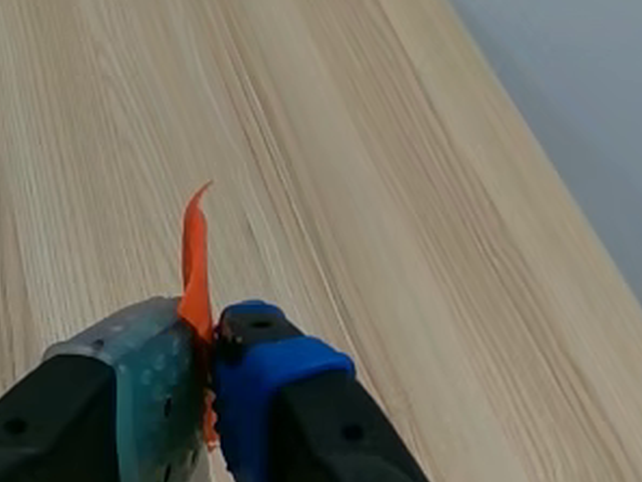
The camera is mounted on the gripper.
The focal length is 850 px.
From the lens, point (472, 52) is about 73 centimeters away.
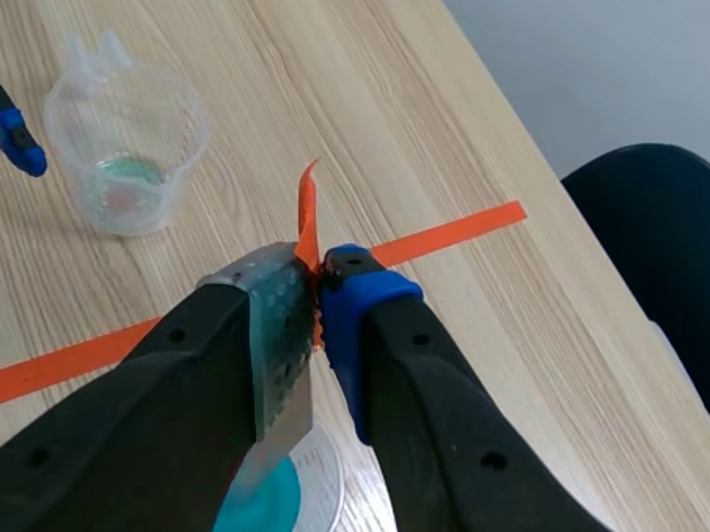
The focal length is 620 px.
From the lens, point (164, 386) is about 8 centimeters away.
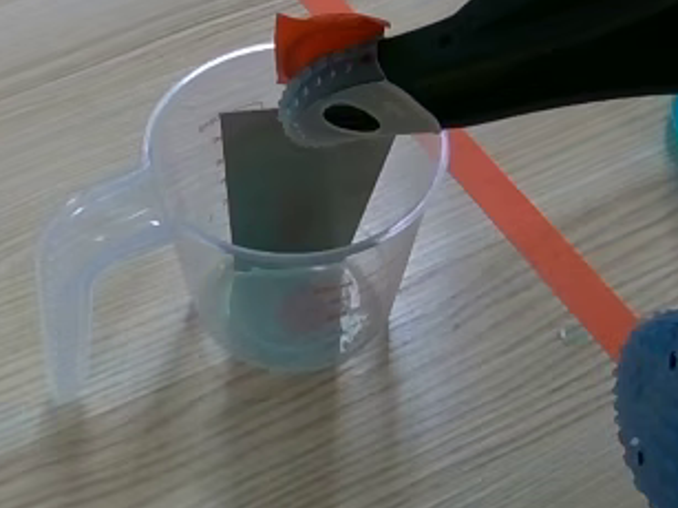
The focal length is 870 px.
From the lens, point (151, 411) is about 31 centimeters away.
